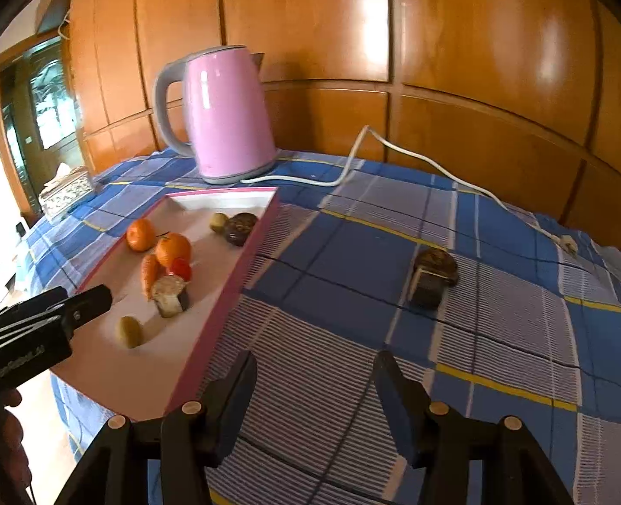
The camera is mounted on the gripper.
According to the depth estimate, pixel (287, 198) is 37.3 cm from the camera.
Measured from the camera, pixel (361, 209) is 34.9 cm away.
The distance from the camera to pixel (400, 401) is 7.5 cm.
